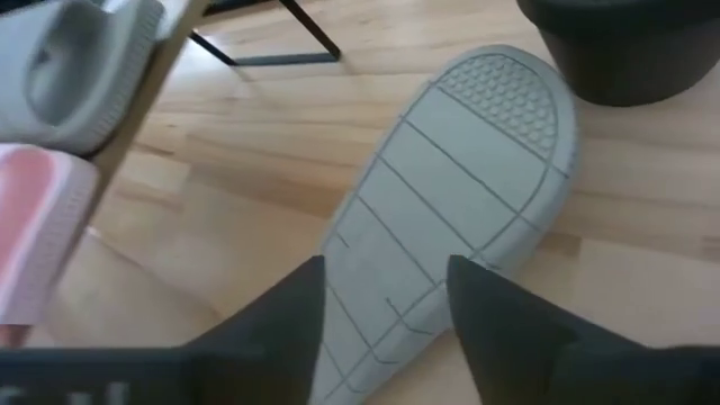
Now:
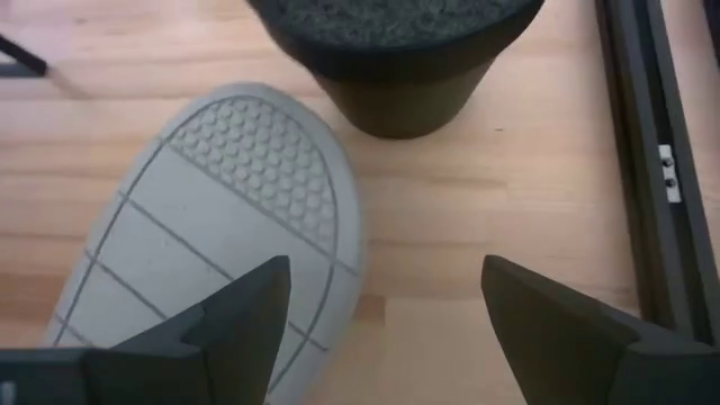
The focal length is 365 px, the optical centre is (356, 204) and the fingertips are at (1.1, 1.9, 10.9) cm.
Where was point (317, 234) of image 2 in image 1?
[539, 146]
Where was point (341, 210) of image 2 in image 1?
[560, 131]
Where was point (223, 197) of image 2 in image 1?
[471, 120]
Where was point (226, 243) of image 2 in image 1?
[469, 149]
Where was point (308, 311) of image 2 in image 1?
[523, 197]
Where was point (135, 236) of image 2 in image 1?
[408, 143]
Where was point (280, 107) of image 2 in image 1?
[519, 60]
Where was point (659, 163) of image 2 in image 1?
out of view
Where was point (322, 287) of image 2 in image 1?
[537, 182]
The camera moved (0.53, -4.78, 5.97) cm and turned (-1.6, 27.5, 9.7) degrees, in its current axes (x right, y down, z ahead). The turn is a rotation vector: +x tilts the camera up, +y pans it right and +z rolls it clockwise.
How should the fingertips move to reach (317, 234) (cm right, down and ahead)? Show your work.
In image 1: (539, 146)
Lens distortion: small
Corrected for the turn = (539, 146) rotated by (1.6, -27.5, -9.7) degrees = (340, 129)
Shift in y = 129 - 234 = -105 px
Pixels from centre = 129 - 204 = -75 px
Depth = (focal length × move down - pixels from centre × move ahead) / shift = (365 × (-4.78) - (-75) × 5.97) / (-105) = (-1744.7 - (-447.75)) / (-105) = -1296.95 / (-105) = 12.4 cm
Right of the camera = (x - centre x) × depth / focal length = (317 - 356) × 12.4 / 365 = -1.3 cm
Down from the camera = (y - centre y) × depth / focal length = (234 - 204) × 12.4 / 365 = 1.0 cm
Offset = (right, down, depth) - fingertips = (-1.3, 1.0, 12.4) - (1.1, 1.9, 10.9) = (-2.4, -0.9, 1.5) cm
Between the fingers? no
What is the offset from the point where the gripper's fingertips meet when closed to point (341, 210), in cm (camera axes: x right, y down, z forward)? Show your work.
In image 1: (560, 131)
Lens distortion: small
Corrected for the turn = (560, 131) rotated by (1.6, -27.5, -9.7) degrees = (354, 114)
Shift in y = 114 - 210 = -96 px
Pixels from centre = 114 - 204 = -90 px
Depth = (focal length × move down - pixels from centre × move ahead) / shift = (365 × (-4.78) - (-90) × 5.97) / (-96) = (-1744.7 - (-537.3)) / (-96) = -1207.4 / (-96) = 12.6 cm
Right of the camera = (x - centre x) × depth / focal length = (341 - 356) × 12.6 / 365 = -0.5 cm
Down from the camera = (y - centre y) × depth / focal length = (210 - 204) × 12.6 / 365 = 0.2 cm
Offset = (right, down, depth) - fingertips = (-0.5, 0.2, 12.6) - (1.1, 1.9, 10.9) = (-1.6, -1.7, 1.7) cm
Between the fingers? no
